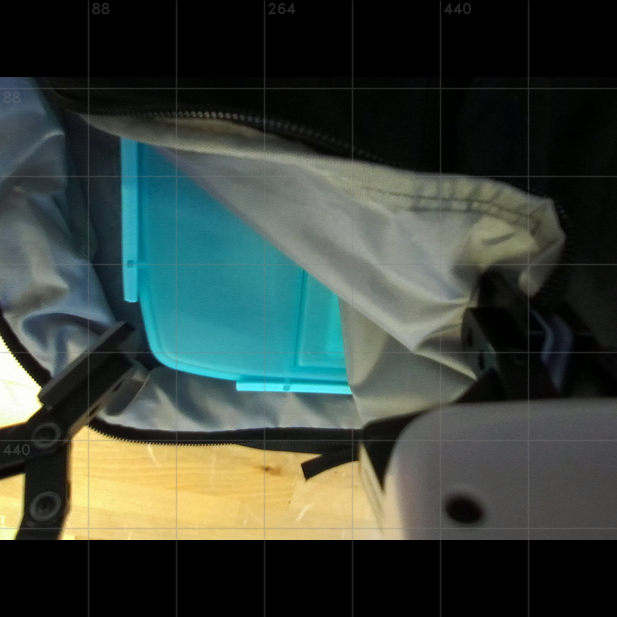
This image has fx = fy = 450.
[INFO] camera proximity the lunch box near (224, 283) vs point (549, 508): point (549, 508)
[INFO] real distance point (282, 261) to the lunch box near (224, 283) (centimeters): 3
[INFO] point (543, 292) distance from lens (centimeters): 13
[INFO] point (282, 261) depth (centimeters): 23
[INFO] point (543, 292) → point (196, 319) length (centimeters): 16
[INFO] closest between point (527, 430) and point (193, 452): point (527, 430)
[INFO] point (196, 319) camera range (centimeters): 23
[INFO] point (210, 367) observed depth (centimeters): 24
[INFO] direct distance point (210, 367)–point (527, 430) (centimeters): 19
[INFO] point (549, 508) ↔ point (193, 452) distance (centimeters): 34
